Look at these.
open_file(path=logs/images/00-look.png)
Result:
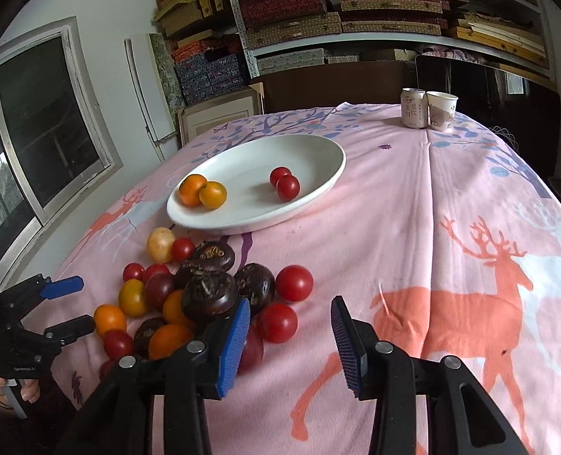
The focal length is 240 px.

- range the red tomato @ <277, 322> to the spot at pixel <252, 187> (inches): 9.2
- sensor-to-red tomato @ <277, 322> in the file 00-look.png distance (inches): 5.8
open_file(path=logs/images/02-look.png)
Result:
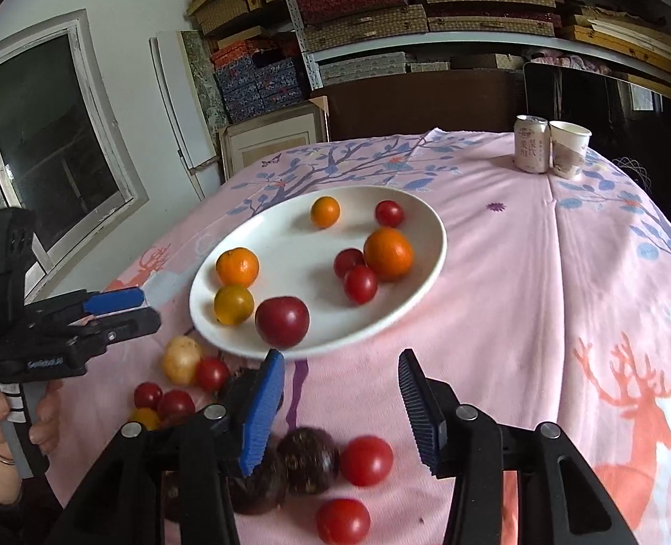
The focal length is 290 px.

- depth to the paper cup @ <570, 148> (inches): 12.3
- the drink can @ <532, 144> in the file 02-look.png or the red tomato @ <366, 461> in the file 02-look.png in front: red tomato
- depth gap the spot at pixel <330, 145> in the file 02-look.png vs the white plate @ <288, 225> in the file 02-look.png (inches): 12.3
